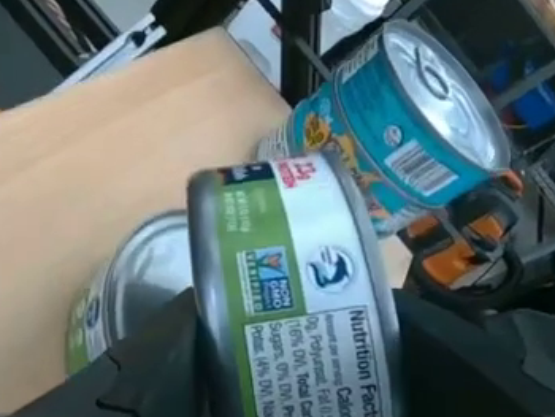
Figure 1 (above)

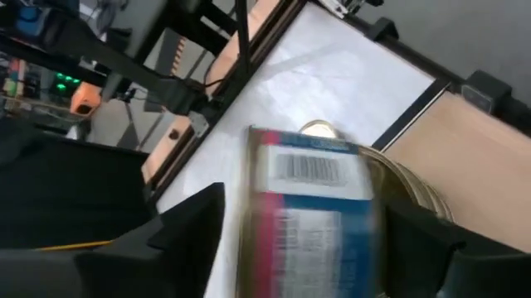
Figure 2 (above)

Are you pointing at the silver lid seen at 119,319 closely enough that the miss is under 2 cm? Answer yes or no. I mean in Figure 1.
no

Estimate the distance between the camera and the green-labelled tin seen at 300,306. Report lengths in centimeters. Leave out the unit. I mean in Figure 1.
8.6

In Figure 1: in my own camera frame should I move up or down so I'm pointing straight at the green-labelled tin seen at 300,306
up

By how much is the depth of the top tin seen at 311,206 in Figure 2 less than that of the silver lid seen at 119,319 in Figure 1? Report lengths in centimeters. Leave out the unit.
5.9

